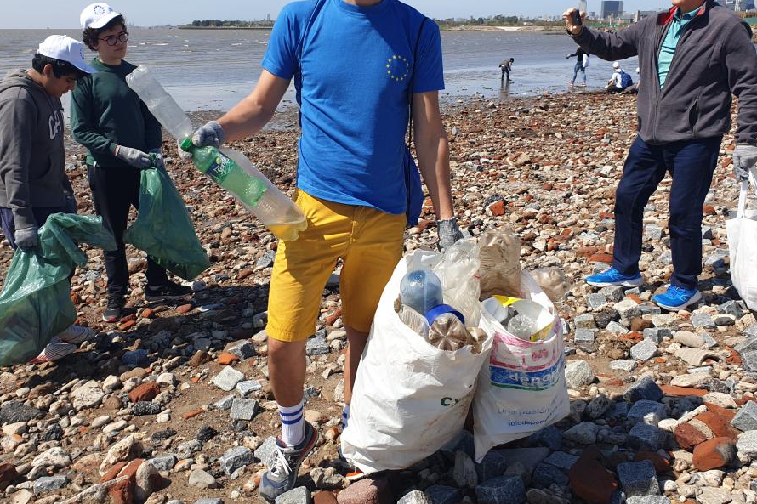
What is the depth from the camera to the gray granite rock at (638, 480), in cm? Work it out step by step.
Edge pixels: (618, 478), (657, 478)
Actual size parallel to the image plane ≈ 16.8 cm
Apparent size = 657 - 618 = 39 px
Focal length ≈ 610 px
Depth = focal length × actual size / apparent size = 610 × 16.8 / 39 = 262.8 cm
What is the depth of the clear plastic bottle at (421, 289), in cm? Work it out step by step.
Edge pixels: (421, 269), (421, 314)
Actual size parallel to the image plane ≈ 18.6 cm
Apparent size = 314 - 269 = 45 px
Depth = focal length × actual size / apparent size = 610 × 18.6 / 45 = 252.1 cm
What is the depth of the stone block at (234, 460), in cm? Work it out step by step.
Edge pixels: (220, 468), (252, 451)
Actual size parallel to the image plane ≈ 18.9 cm
Apparent size = √((252 - 220)² + (468 - 451)²) = 36 px
Depth = focal length × actual size / apparent size = 610 × 18.9 / 36 = 320.2 cm
